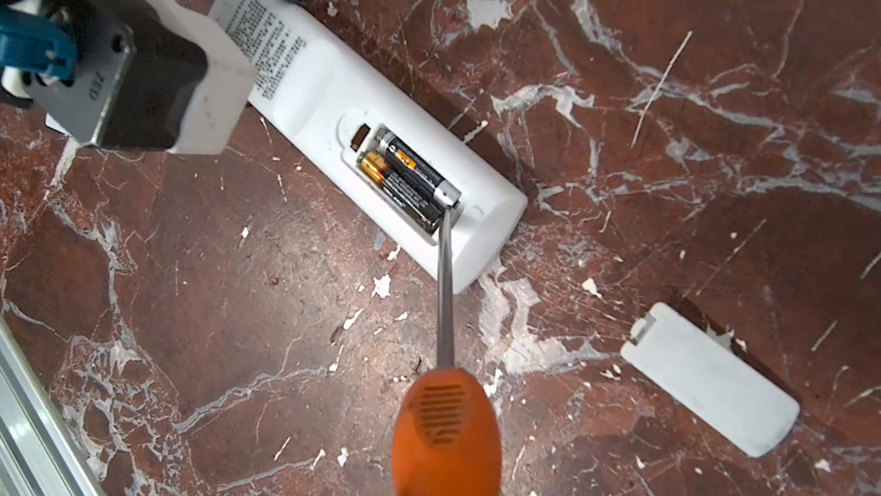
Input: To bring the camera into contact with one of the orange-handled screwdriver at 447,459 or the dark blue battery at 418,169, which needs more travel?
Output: The dark blue battery.
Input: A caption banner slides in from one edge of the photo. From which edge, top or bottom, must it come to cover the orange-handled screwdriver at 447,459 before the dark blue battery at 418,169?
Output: Bottom.
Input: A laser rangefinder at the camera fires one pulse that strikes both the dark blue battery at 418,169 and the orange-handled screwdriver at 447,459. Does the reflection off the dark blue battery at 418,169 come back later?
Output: Yes.
